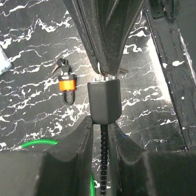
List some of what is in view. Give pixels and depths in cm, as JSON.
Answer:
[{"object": "table", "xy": [26, 118], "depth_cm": 52.8}]

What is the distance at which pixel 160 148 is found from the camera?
1.490 ft

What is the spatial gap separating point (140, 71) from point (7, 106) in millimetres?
407

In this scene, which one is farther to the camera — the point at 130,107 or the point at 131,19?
the point at 130,107

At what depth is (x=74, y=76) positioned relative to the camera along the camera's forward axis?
1.612 ft

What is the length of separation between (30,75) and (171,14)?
0.423 metres

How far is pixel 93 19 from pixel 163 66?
1.277 ft

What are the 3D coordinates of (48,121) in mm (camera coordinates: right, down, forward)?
(-143, 69, 514)

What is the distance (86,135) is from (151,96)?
0.390 meters

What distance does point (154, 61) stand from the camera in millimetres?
460

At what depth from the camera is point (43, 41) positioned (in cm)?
51.9

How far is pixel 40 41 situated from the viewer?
1.711 feet

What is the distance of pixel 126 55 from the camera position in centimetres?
47.4

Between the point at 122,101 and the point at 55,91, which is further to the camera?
the point at 55,91

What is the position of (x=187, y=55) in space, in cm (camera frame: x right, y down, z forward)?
(22.9, -10.9, 44.4)

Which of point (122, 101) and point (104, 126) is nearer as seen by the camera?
point (104, 126)

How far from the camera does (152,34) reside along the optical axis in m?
0.462

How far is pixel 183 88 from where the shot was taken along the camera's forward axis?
0.446 metres
